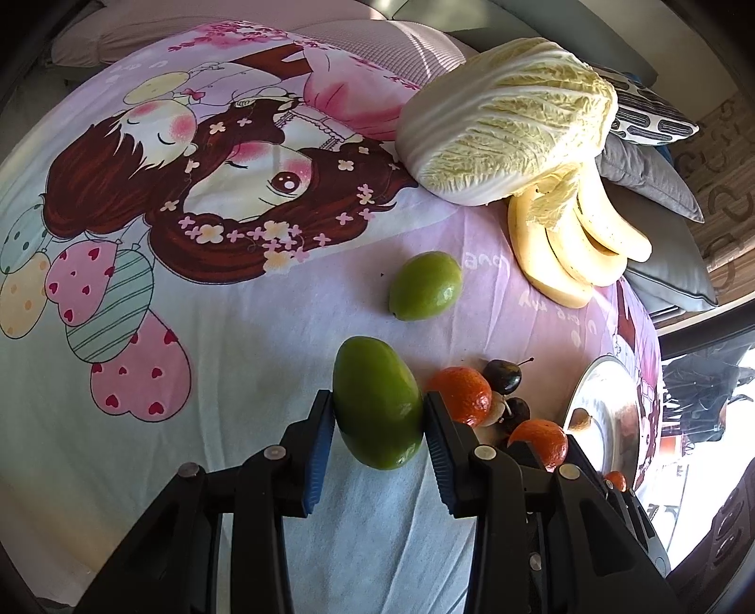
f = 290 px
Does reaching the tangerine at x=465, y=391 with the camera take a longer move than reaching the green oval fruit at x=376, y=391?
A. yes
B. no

A.

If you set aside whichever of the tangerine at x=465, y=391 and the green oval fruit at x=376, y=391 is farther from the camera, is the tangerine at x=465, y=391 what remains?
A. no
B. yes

A.

